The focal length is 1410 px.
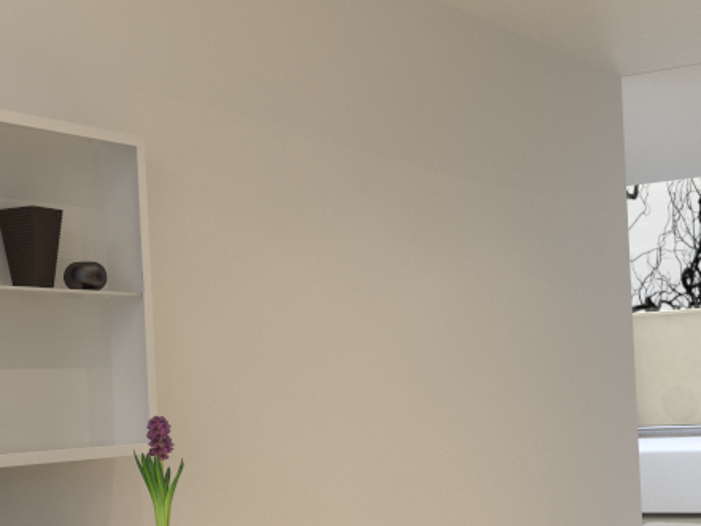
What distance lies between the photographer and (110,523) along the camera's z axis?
4168mm

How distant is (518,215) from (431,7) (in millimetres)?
1068

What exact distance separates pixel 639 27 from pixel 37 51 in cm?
334

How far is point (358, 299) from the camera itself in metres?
5.34

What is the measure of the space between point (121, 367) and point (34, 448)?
40 cm

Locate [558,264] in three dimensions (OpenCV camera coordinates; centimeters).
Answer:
(101, 1, 678)

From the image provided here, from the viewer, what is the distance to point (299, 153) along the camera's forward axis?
202 inches

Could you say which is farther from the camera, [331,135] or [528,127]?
[528,127]

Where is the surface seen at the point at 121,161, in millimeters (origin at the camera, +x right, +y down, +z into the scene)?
(-646, -284, 4120)

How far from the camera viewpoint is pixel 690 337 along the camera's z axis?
1287 centimetres

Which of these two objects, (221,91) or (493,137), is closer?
(221,91)

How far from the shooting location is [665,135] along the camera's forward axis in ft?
30.8

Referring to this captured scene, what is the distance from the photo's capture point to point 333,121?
531 cm

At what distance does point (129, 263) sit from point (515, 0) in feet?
8.62

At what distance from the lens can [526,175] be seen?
6581 mm

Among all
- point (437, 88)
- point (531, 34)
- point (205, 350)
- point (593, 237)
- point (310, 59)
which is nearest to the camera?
point (205, 350)

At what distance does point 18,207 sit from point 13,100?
1.31ft

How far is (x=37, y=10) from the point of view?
13.6 feet

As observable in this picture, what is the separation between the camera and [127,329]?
407cm

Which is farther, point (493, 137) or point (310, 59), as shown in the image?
point (493, 137)

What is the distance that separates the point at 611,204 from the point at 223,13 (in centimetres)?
313

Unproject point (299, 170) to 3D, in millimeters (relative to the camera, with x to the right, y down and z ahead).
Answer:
(-177, -325, 5112)

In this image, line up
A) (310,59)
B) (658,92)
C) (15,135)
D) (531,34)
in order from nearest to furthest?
(15,135)
(310,59)
(531,34)
(658,92)
